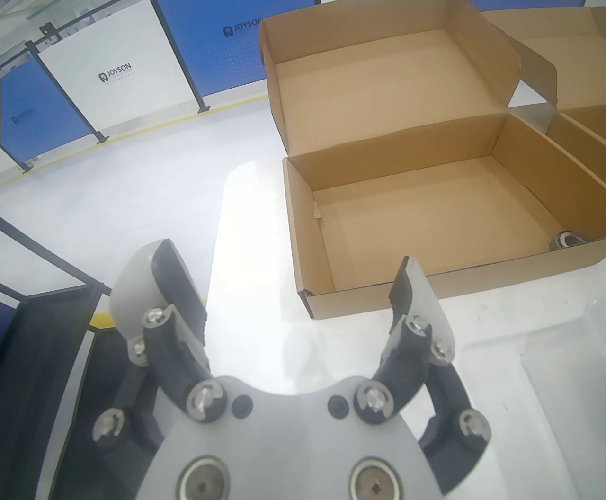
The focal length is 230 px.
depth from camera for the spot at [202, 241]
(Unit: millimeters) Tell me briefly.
The spot at [202, 241] sits about 1384 millimeters away.
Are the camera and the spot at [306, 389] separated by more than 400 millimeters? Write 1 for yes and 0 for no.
0
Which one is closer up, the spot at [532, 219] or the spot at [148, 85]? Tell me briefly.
The spot at [532, 219] is nearer the lens.
